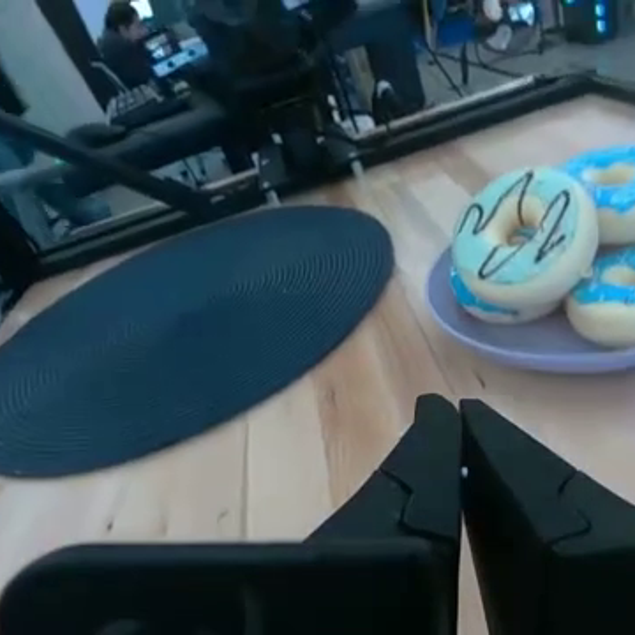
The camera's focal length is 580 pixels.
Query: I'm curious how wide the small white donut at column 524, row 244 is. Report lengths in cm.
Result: approximately 7.9 centimetres
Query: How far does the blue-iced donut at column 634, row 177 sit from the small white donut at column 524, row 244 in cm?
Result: approximately 8.7 centimetres
